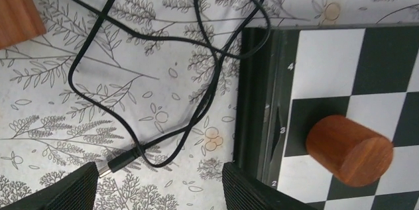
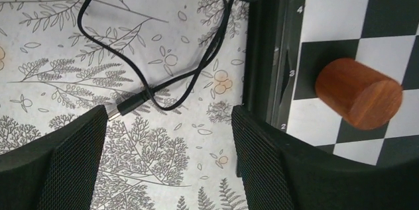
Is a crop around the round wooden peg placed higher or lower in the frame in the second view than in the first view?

higher

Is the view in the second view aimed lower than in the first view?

yes

